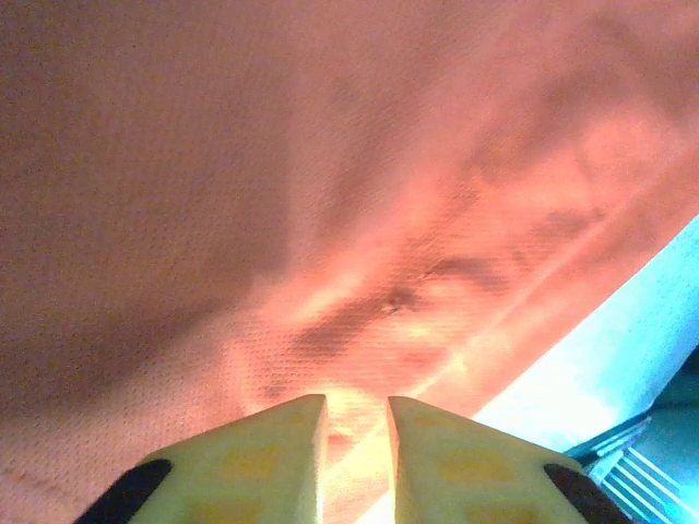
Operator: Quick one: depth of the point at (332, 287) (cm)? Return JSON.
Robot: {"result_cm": 11.7}
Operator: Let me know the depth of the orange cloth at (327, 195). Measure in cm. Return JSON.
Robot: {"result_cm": 10.4}
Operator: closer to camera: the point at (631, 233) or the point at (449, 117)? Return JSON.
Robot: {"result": "point at (449, 117)"}
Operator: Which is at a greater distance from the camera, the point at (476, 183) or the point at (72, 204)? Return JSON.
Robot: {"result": "point at (476, 183)"}
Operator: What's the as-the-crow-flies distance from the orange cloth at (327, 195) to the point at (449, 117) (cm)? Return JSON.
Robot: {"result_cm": 4.1}
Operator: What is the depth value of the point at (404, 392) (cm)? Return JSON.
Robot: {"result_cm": 13.6}
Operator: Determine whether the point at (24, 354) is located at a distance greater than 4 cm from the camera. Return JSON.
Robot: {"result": true}
